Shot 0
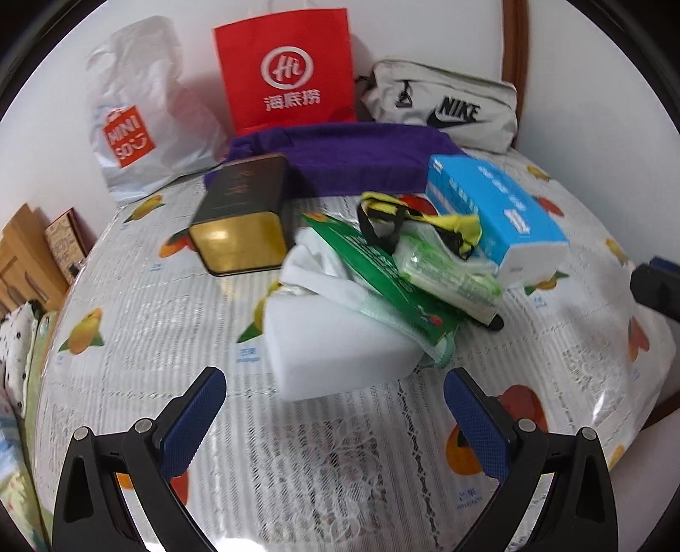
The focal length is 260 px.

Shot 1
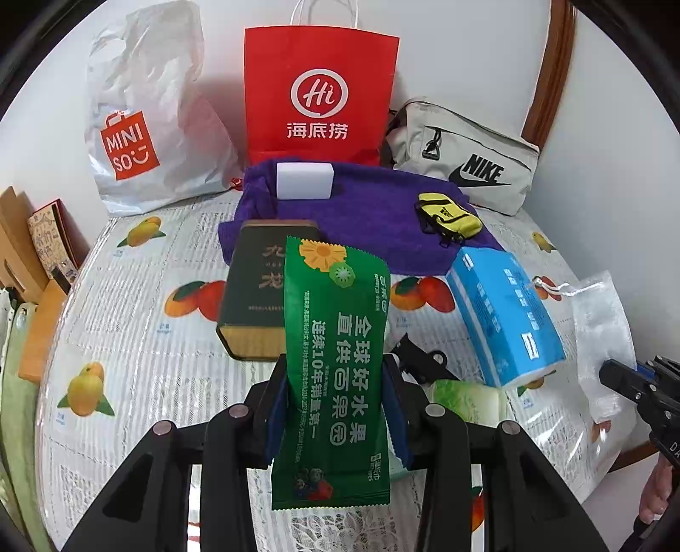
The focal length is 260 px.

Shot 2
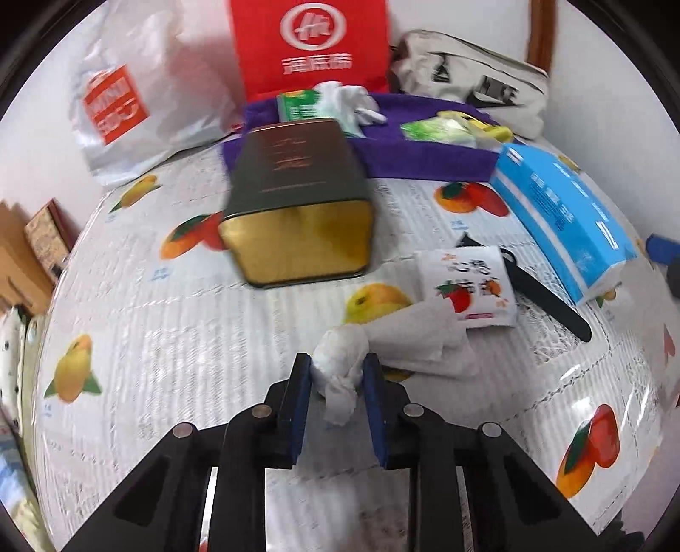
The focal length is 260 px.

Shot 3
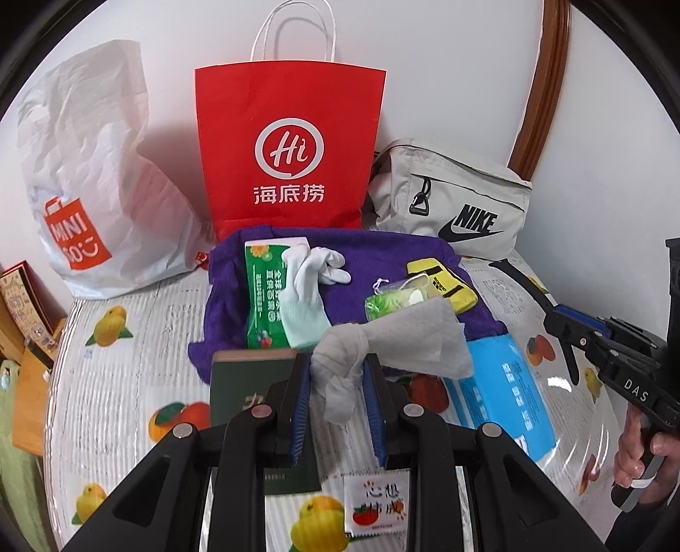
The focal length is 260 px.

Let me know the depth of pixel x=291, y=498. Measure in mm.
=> About 178 millimeters.
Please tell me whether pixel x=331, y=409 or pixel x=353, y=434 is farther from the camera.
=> Pixel x=353, y=434.
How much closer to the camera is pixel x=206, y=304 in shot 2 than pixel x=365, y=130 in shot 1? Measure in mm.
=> 203 millimeters.
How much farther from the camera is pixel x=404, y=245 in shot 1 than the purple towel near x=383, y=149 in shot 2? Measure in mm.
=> 76 millimeters.
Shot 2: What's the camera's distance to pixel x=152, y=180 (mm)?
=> About 261 millimeters.
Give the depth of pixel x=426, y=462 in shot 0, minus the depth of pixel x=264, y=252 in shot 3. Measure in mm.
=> -174 millimeters.
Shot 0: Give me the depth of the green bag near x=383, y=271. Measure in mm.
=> About 149 millimeters.
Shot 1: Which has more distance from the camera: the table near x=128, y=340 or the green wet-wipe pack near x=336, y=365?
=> The table.
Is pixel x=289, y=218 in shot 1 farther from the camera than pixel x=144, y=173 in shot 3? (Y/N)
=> Y.
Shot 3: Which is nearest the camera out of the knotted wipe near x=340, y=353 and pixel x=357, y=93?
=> The knotted wipe near x=340, y=353.
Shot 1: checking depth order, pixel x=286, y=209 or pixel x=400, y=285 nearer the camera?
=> Pixel x=400, y=285.
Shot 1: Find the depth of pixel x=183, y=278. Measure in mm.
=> About 262 millimeters.
